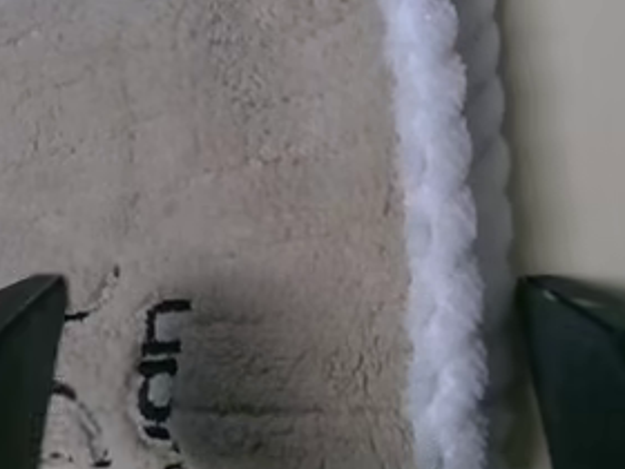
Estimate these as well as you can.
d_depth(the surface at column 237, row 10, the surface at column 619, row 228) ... 0.03 metres
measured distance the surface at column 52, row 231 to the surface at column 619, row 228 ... 0.10 metres
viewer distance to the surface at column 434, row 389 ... 0.12 metres
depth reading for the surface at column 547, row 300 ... 0.12 metres
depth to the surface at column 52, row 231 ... 0.17 metres
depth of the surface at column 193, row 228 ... 0.15 metres
